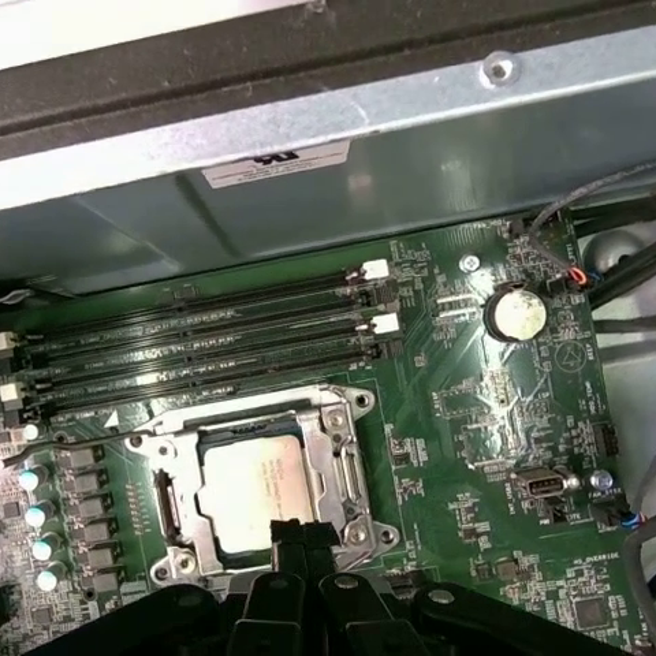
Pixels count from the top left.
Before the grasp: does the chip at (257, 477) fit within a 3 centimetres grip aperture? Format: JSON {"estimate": false}
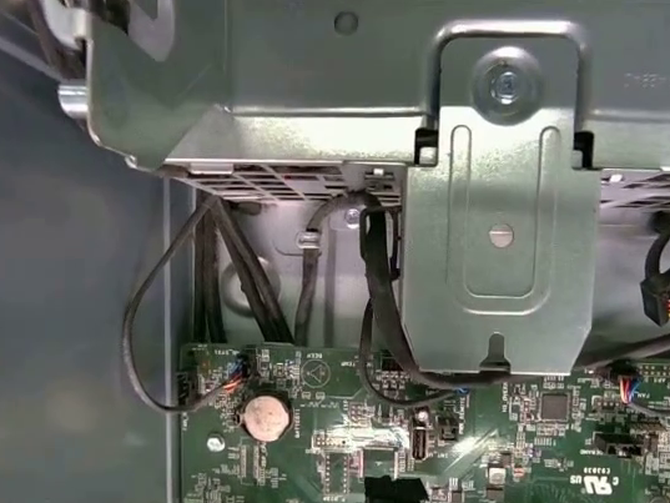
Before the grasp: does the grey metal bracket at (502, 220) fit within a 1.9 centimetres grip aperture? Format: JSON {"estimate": false}
